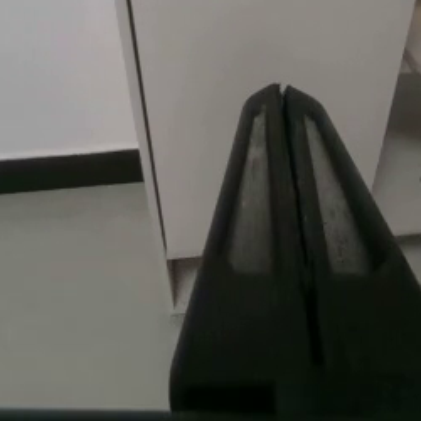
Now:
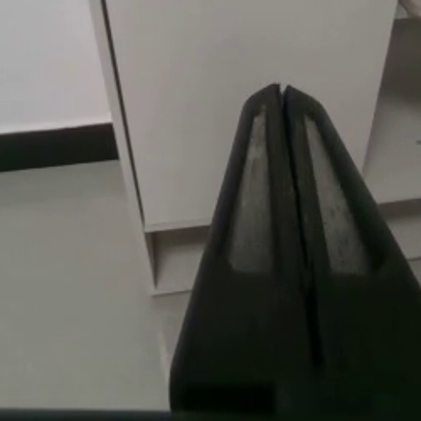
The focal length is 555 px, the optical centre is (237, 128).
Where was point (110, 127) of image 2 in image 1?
[137, 151]
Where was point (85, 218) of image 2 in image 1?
[110, 238]
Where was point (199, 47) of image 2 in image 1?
[224, 105]
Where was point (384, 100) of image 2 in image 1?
[392, 134]
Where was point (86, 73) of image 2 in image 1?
[115, 105]
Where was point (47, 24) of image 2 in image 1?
[82, 61]
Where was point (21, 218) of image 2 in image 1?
[51, 236]
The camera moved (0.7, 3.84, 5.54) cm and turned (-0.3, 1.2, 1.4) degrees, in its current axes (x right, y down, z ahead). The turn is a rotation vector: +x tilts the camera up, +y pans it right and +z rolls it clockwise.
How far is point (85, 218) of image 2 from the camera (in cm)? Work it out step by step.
Match in image 1: (110, 238)
Lens distortion: small
Corrected for the turn = (110, 238) rotated by (0.3, -1.2, -1.4) degrees = (101, 239)
Shift in y = 239 - 218 = 21 px
Pixels from centre = 239 - 128 = 111 px
Depth = (focal length × move down - pixels from centre × move ahead) / shift = (555 × 3.84 - 111 × 5.54) / 21 = (2131.2 - 614.94) / 21 = 1516.26 / 21 = 72.2 cm
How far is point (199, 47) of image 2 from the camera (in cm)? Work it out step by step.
Match in image 1: (224, 105)
Lens distortion: small
Corrected for the turn = (224, 105) rotated by (0.3, -1.2, -1.4) degrees = (212, 103)
Shift in y = 103 - 47 = 56 px
Pixels from centre = 103 - 128 = -25 px
Depth = (focal length × move down - pixels from centre × move ahead) / shift = (555 × 3.84 - (-25) × 5.54) / 56 = (2131.2 - (-138.5)) / 56 = 2269.7 / 56 = 40.5 cm
